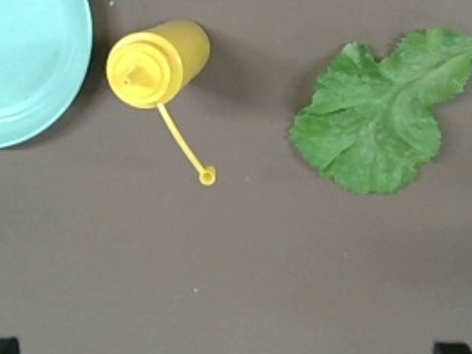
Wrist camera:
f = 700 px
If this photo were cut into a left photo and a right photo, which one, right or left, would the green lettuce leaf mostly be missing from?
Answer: Left.
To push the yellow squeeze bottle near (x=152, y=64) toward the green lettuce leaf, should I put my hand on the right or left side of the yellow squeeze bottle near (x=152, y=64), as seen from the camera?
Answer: Left.
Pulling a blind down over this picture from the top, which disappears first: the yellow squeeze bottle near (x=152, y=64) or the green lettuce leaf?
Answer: The yellow squeeze bottle.
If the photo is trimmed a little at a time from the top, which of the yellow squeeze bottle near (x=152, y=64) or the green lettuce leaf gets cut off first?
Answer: The yellow squeeze bottle.
